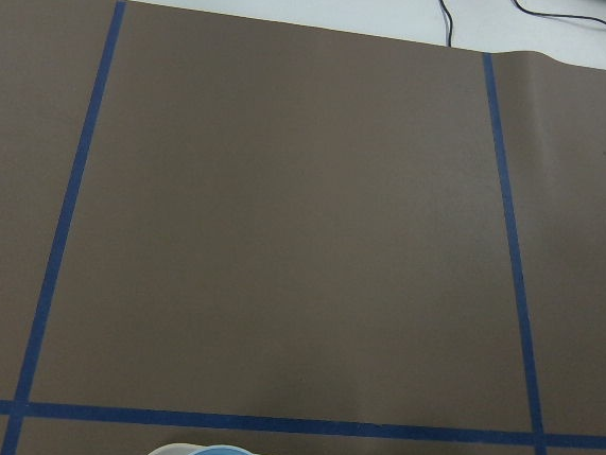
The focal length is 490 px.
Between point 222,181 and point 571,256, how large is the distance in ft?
1.098

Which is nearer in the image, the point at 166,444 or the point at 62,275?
the point at 166,444

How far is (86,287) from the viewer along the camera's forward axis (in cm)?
39.0

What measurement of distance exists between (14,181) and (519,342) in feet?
1.490

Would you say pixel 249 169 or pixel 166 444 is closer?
pixel 166 444

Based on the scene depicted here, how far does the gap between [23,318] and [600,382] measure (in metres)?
0.476

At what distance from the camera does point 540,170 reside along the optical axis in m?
0.505

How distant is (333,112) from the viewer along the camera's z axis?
1.616ft

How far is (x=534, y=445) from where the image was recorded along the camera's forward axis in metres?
0.400

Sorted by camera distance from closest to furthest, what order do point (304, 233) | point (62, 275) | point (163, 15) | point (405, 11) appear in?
point (62, 275) < point (304, 233) < point (163, 15) < point (405, 11)

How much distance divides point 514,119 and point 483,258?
0.168 m

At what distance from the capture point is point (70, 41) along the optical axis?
47.5 centimetres

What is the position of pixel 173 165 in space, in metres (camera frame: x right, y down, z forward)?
(-0.117, -0.056, 0.443)

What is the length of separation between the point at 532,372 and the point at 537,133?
249mm

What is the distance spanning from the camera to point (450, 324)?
0.428 meters

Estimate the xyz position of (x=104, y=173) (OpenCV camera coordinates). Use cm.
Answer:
(-17.5, -4.8, 42.9)

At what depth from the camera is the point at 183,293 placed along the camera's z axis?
1.315ft

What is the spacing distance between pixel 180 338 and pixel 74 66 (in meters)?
0.283

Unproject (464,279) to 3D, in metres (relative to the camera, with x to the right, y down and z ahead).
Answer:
(0.144, 0.046, 0.446)

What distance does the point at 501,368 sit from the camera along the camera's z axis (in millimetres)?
420

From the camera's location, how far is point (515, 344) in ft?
1.411

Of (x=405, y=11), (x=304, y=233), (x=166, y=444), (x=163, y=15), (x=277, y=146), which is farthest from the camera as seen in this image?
(x=405, y=11)

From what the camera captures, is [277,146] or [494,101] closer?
[277,146]
